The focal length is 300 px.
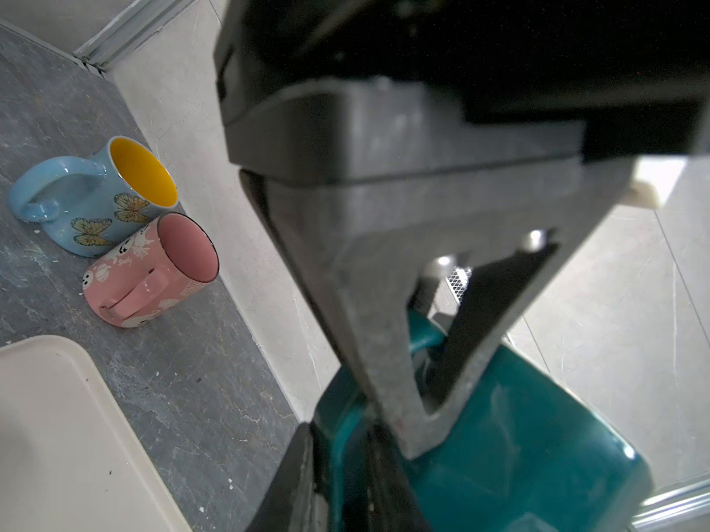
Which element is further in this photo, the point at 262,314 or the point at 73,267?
the point at 262,314

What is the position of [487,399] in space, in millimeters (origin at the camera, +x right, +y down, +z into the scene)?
(39, 38, 92)

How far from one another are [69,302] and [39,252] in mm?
56

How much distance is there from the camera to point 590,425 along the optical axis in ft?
0.268

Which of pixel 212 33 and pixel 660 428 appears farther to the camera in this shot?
pixel 660 428

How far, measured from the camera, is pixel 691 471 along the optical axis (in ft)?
1.949

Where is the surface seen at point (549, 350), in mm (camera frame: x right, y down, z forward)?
(365, 149, 581)

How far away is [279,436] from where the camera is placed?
523 mm

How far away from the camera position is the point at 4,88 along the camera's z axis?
1.099ft

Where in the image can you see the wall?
[211, 115]

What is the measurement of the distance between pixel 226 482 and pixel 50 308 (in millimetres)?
279

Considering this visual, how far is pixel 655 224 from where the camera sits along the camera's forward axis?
53.9 cm

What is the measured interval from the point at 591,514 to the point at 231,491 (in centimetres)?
43.1

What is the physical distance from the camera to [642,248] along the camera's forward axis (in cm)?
54.6

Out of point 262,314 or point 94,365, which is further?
point 262,314

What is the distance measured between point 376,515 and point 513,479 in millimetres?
40

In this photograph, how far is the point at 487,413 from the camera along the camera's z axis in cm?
9.1

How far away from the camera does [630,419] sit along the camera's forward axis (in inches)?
23.17
